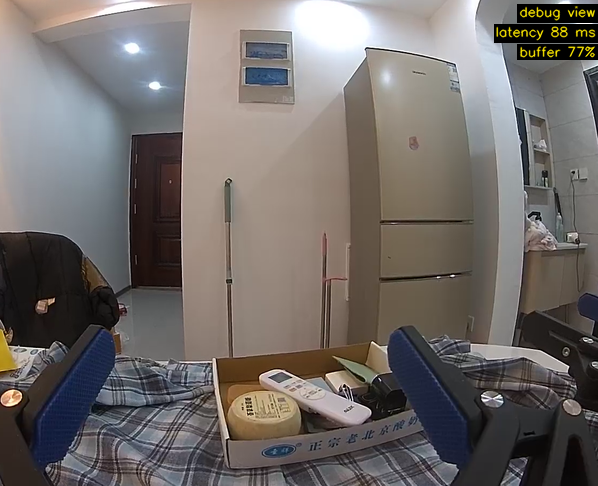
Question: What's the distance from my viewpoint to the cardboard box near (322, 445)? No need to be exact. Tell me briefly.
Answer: Depth: 11 inches.

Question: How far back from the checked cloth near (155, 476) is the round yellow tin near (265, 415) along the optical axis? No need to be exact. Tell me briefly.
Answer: Depth difference is 3 inches.

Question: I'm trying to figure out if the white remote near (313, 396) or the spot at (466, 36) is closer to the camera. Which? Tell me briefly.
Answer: The white remote near (313, 396).

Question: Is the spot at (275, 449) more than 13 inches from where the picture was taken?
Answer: Nope

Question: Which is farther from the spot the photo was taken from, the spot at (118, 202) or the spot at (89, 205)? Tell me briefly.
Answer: The more distant is the spot at (118, 202).

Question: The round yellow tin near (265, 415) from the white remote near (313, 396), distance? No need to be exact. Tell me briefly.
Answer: Looks like 3 inches.

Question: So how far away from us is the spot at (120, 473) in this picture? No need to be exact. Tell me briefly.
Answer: Approximately 8 inches.

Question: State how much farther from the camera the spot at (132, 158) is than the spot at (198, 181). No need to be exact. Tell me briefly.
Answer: 92 inches, approximately.

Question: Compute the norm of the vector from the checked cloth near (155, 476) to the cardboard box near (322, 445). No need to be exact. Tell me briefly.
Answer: Roughly 6 inches.

